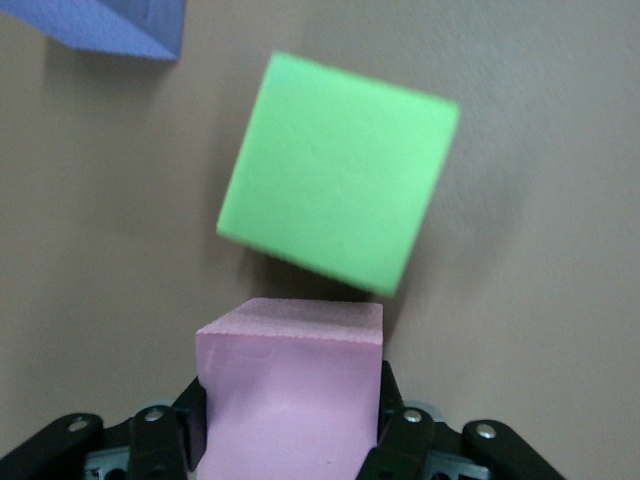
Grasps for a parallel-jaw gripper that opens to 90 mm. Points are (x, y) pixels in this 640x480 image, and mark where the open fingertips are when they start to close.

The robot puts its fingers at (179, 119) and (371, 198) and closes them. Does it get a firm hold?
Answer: No

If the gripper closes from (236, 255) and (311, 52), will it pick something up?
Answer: Yes

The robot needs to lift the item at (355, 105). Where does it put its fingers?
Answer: [[296, 283], [382, 69]]

